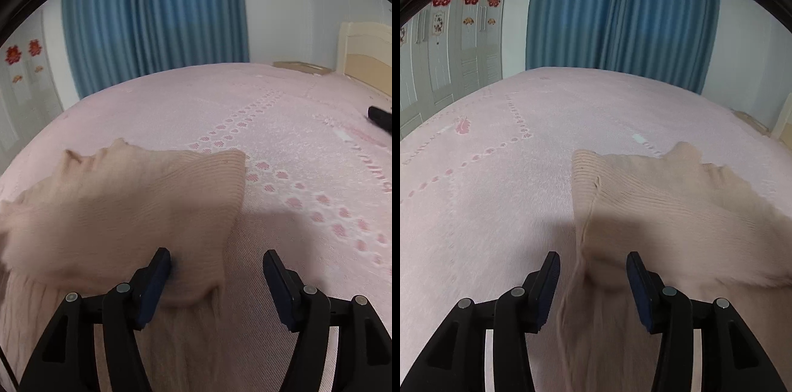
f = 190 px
Input: Find how much deeper the spot at pixel (x=113, y=107) is than the spot at pixel (x=96, y=124) in this image. Use millimeters. Tell me briefly.
Output: 98 mm farther.
Input: Of the spot at pixel (x=218, y=149) and the spot at pixel (x=272, y=332), which sits deeper in the scene? Tell me briefly.
Output: The spot at pixel (x=218, y=149), I'd say.
Input: From where this photo was taken, how far away is the spot at pixel (x=80, y=161) in millimeters? Tell me briefly.
Output: Roughly 255 mm.
Input: Relative to the camera, is the spot at pixel (x=152, y=94) nearer than the spot at pixel (x=186, y=73)?
Output: yes
Input: Tell me the distance between the spot at pixel (x=80, y=161) and the spot at pixel (x=218, y=149). Use millimeters. Tell me briefly.
Output: Looks like 217 mm.
